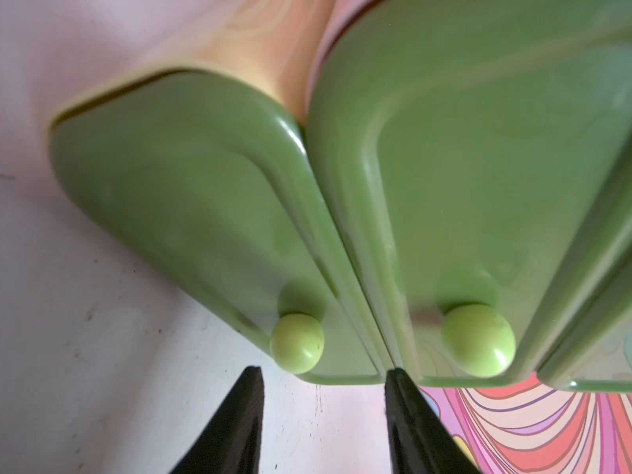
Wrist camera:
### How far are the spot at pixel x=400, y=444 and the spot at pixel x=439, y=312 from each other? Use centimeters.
4.3 cm.

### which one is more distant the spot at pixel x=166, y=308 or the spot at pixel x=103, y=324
The spot at pixel x=166, y=308.

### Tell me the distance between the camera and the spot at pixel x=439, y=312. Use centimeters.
10.0 cm.

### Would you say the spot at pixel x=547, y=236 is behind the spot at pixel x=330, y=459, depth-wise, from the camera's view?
Nope.

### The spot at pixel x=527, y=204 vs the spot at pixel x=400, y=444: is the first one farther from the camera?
Nope.

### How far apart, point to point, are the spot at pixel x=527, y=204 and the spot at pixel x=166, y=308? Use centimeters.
12.3 cm.

